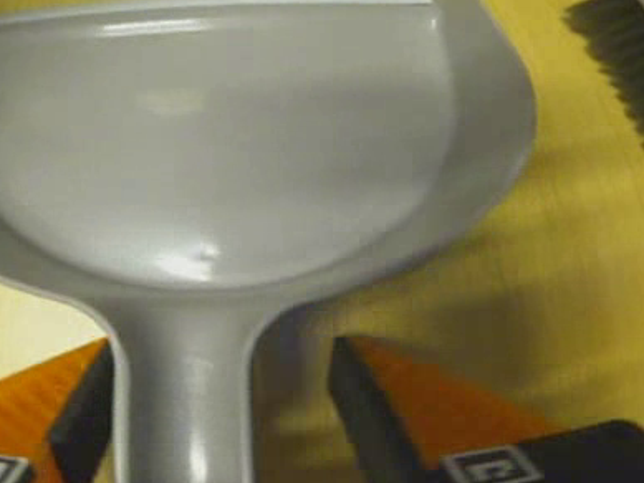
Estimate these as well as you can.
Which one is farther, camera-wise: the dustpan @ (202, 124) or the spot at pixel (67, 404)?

The dustpan @ (202, 124).

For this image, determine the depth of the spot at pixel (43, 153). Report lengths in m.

0.151 m.

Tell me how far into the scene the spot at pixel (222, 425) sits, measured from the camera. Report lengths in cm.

10.5 cm.

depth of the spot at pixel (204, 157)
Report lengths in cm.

16.0 cm.

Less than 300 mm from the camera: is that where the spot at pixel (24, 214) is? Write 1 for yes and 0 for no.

1

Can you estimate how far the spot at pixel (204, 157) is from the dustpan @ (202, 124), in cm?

1.4 cm.

